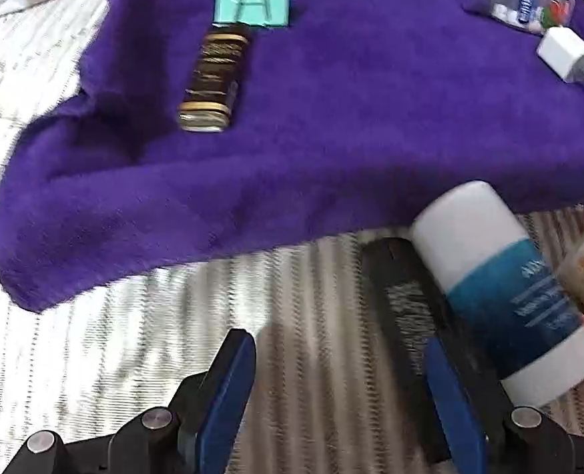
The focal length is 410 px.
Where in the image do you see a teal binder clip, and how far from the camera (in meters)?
(253,1), 0.210 meters

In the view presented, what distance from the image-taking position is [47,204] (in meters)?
0.117

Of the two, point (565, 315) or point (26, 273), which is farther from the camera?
point (26, 273)

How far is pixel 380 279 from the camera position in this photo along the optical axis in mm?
136

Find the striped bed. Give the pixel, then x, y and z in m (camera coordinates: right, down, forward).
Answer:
[81, 371], at (-0.077, 0.048, 0.128)

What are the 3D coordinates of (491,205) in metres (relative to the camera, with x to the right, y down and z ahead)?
(0.066, -0.011, 0.124)

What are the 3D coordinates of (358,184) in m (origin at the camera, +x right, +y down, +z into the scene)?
(0.021, -0.017, 0.131)

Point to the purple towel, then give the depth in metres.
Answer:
(347, 118), 0.180 metres

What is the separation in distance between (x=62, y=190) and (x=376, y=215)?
0.357 ft

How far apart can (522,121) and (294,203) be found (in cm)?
14.0

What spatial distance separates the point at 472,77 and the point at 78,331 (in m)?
0.229

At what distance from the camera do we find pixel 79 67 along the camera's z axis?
6.11 inches

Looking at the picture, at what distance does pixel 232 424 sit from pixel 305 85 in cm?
15.7

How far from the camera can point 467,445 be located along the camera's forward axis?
7.2 centimetres

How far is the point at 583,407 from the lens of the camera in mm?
117

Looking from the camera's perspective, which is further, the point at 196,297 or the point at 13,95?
the point at 13,95

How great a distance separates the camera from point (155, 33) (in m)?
0.209

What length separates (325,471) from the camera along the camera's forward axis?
0.113 metres

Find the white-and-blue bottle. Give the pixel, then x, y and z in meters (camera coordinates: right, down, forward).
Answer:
(507,299), at (0.065, 0.019, 0.111)

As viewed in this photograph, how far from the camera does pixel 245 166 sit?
4.93 inches

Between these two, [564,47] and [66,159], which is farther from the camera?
[564,47]
